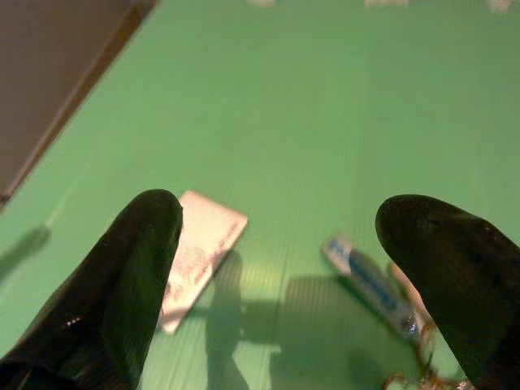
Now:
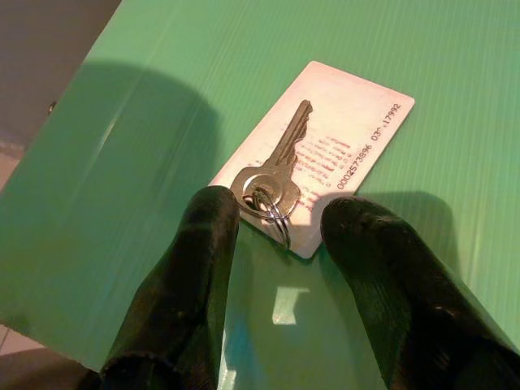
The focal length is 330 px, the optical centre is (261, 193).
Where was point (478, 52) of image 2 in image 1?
[288, 187]
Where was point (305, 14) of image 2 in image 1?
[187, 156]
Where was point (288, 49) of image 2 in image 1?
[173, 182]
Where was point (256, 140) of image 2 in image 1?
hidden
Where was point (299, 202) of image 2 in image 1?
[169, 292]
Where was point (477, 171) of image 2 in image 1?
[279, 265]
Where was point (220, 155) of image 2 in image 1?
hidden
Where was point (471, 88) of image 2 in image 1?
[281, 211]
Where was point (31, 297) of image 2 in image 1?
out of view
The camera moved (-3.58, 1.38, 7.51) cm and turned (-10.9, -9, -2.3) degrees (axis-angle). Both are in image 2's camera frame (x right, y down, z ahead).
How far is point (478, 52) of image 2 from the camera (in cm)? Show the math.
Same point in image 1: (288, 187)
Lens distortion: small
With the camera's turn undone = (288, 187) rotated by (10.9, 9, 2.3) degrees = (344, 124)
Shift in x = 344 - 478 = -134 px
Pixels from centre = 344 - 261 = 83 px
Depth = (focal length * move right - pixels from centre * move ahead) / shift = (330 * (-3.58) - 83 * 7.51) / (-134) = (-1181.4 - 623.33) / (-134) = -1804.73 / (-134) = 13.5 cm
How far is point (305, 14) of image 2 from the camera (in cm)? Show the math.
Same point in image 1: (187, 156)
Lens distortion: small
With the camera's turn undone = (187, 156) rotated by (10.9, 9, 2.3) degrees = (241, 90)
Shift in y = 90 - 14 = 76 px
Pixels from centre = 90 - 193 = -103 px
Depth = (focal length * move down - pixels from centre * move ahead) / shift = (330 * 1.38 - (-103) * 7.51) / 76 = (455.4 - (-773.53)) / 76 = 1228.93 / 76 = 16.2 cm
